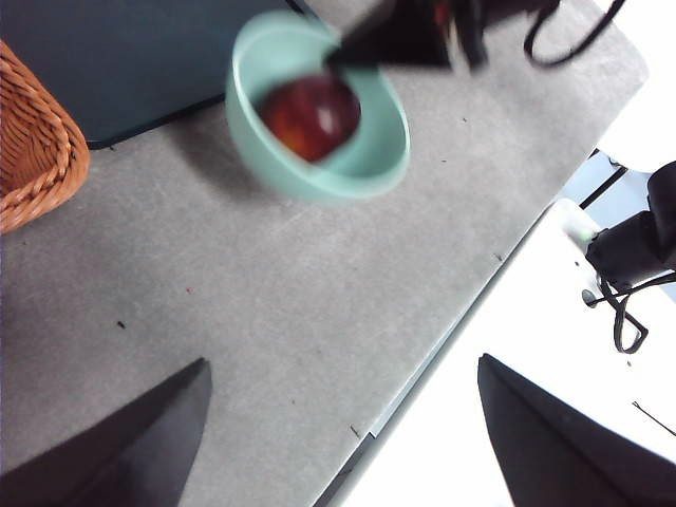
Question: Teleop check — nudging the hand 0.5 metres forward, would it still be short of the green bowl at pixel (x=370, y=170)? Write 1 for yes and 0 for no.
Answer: 0

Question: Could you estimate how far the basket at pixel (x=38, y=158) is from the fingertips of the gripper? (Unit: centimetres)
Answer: Approximately 22 centimetres.

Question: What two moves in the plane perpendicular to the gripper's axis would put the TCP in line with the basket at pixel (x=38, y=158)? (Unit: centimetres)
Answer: It's 16 centimetres left and 3 centimetres up in the gripper's frame.

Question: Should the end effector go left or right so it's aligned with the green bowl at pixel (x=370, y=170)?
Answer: Right, as far as I can tell.

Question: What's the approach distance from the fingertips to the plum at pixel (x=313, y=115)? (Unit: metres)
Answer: 0.22 metres along the approach axis.

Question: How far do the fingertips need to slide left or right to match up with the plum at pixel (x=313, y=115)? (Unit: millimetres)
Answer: From here, 22 millimetres left.

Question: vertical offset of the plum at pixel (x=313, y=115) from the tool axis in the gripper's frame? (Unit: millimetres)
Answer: For the arm to point straight at the plum at pixel (x=313, y=115), its up/down shift in the gripper frame is 47 millimetres up.

